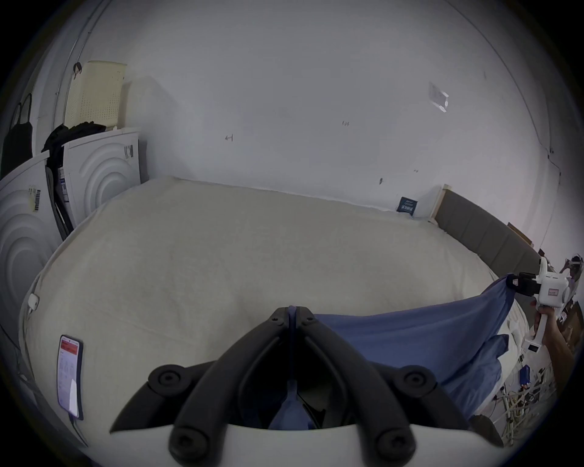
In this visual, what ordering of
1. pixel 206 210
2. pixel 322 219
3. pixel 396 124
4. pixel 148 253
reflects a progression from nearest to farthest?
pixel 148 253 → pixel 206 210 → pixel 322 219 → pixel 396 124

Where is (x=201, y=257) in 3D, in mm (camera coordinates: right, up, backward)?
(-217, -55, -377)

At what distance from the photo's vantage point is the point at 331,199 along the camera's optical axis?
3.449ft

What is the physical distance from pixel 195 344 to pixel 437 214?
62.08 inches

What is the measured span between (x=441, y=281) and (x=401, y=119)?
3.213ft

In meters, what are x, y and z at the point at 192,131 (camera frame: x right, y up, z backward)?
(-0.604, 0.619, -0.810)

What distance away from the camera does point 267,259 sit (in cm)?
42.4

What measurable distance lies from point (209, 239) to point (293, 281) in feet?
0.844

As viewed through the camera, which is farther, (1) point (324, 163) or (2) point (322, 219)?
(1) point (324, 163)

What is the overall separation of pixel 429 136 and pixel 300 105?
3.070 feet

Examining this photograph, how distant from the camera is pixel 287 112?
802 mm

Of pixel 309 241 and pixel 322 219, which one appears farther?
pixel 322 219

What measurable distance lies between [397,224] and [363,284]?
1.979 ft

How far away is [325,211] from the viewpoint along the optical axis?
775 millimetres

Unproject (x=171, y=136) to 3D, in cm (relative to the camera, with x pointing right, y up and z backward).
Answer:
(-76.1, 62.1, -80.1)

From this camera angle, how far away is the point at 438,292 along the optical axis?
409mm

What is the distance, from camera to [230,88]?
0.701 metres

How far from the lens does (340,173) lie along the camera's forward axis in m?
0.995

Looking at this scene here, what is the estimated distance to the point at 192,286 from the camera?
301 mm

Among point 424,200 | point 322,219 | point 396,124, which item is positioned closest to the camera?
point 322,219

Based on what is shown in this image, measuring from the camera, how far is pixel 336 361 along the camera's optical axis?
0.055m

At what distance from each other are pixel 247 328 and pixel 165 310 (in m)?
0.156

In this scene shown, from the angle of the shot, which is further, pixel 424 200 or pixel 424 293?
pixel 424 200
